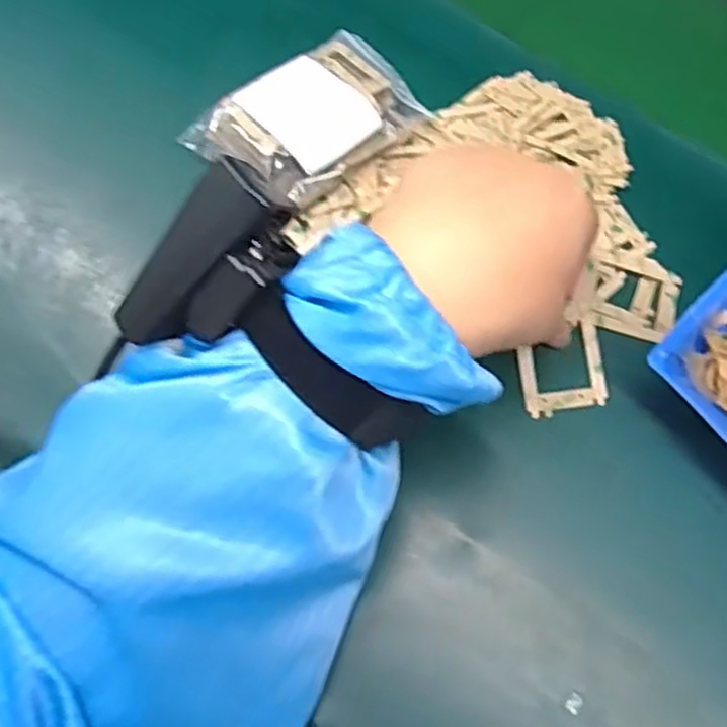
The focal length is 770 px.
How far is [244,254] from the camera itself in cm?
27.3

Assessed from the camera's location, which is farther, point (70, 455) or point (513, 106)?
point (513, 106)

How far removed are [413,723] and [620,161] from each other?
0.945ft

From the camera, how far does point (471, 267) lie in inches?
10.76

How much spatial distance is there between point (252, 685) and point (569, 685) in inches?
4.83

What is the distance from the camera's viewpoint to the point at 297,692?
0.318 meters

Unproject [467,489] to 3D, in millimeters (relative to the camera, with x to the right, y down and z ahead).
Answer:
(48, 55, 357)

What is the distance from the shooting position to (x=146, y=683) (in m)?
0.282

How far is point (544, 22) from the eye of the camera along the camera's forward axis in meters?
0.760

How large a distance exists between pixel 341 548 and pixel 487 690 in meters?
0.103

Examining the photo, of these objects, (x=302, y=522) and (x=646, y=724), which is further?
(x=646, y=724)

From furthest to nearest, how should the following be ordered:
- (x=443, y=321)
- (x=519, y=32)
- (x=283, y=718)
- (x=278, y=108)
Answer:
(x=519, y=32) → (x=278, y=108) → (x=283, y=718) → (x=443, y=321)

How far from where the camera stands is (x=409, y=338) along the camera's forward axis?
25.0cm

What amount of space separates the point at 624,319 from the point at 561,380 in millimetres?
46

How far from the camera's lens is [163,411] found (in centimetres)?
27.2

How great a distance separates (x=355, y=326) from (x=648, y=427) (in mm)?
179

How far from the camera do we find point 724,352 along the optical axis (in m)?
0.349

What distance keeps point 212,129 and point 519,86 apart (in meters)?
0.176

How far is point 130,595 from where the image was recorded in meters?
0.268

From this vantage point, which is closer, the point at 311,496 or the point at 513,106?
the point at 311,496

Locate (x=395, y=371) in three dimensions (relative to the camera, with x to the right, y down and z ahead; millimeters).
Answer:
(11, 2, 252)

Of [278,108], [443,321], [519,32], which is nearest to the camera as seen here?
[443,321]

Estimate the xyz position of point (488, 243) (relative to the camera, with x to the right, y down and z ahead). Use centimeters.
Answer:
(4.6, -4.4, 27.9)
